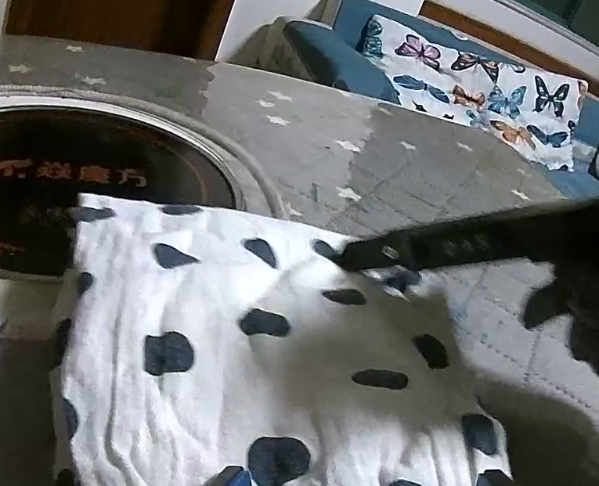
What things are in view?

Spotted cloth, table, round dark panel, sofa, butterfly-print cushion, black gripper

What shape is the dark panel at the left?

Round

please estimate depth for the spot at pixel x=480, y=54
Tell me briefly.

It's 2.35 m away.

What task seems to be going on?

Folding or handling a cloth

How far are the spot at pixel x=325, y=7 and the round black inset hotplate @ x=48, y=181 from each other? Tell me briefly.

2.12 m

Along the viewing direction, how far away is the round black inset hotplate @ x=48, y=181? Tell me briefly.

The round black inset hotplate @ x=48, y=181 sits about 0.33 m away.

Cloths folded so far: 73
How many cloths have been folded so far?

73 cloths have been folded so far.

